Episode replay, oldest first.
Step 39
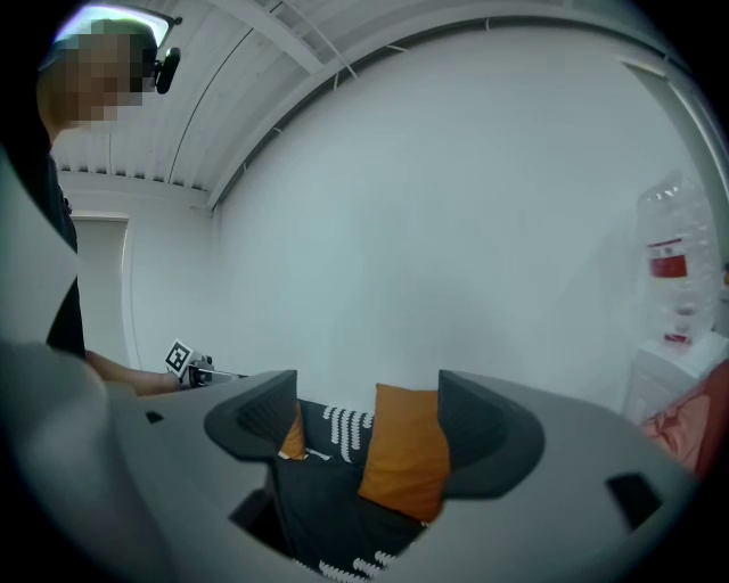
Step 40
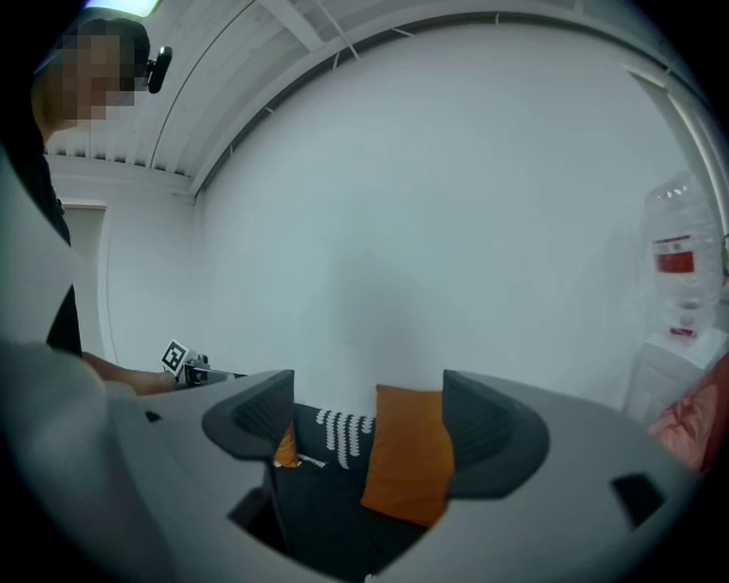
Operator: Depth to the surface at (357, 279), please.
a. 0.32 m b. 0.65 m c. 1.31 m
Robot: b.
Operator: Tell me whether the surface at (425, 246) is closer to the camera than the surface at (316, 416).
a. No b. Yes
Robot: b.
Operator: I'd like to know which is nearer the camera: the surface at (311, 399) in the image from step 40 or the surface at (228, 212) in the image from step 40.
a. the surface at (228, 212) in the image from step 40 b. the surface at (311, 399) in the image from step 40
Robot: b.
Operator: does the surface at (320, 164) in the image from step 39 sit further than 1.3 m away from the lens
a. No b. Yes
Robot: a.
